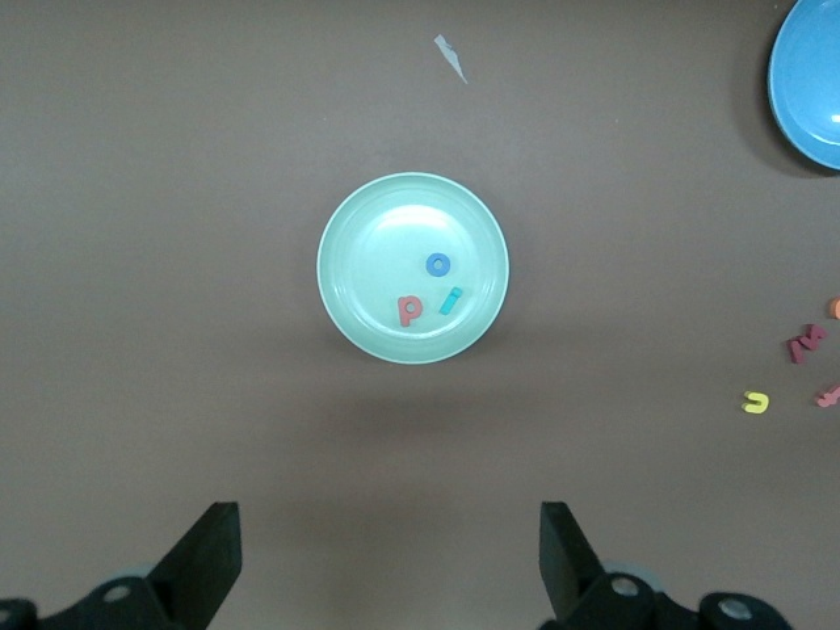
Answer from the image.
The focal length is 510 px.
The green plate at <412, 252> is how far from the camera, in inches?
21.2in.

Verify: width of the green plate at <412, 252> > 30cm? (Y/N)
N.

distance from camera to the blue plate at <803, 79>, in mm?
504mm.

